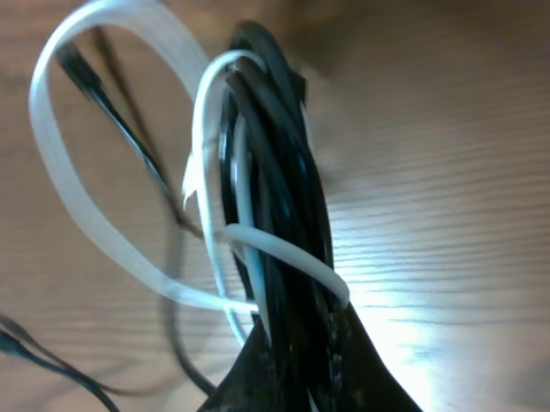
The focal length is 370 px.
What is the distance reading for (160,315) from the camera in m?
0.238

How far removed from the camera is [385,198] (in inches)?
7.41

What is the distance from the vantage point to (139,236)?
0.741ft

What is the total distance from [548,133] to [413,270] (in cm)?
9.2

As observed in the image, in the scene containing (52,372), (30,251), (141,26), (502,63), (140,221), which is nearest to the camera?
(502,63)

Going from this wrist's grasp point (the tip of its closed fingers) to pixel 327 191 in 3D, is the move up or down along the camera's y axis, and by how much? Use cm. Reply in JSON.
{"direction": "up", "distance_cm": 4.2}

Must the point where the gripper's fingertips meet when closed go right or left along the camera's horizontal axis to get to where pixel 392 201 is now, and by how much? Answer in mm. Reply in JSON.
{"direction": "right", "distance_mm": 55}

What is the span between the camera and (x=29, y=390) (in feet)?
0.920

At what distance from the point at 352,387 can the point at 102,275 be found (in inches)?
8.54

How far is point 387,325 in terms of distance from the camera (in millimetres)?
206

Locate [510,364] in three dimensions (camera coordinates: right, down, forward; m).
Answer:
(0.130, 0.088, 0.196)

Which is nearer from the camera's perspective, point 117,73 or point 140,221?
point 117,73

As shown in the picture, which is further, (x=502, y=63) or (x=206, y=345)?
(x=206, y=345)

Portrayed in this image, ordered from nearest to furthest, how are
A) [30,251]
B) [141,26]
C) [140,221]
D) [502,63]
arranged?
[502,63]
[141,26]
[140,221]
[30,251]

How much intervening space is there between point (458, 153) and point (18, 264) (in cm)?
27.4

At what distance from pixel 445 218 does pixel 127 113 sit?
0.177 m

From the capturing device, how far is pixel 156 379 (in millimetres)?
253

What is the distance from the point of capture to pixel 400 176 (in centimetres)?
18.4

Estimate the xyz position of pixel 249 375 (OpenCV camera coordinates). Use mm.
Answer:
(-4, 29, 63)

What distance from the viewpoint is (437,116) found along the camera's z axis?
0.173 meters

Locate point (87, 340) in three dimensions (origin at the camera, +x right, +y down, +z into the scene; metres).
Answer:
(-0.125, 0.090, 0.256)

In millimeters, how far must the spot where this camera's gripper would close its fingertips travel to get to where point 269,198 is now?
37

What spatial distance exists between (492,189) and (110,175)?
0.206m

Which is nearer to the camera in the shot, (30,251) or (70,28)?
(70,28)

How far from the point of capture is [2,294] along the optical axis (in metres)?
0.261

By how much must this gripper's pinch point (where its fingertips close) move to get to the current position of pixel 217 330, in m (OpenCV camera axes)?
(-0.041, 0.042, 0.137)

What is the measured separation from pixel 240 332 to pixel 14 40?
0.681 feet
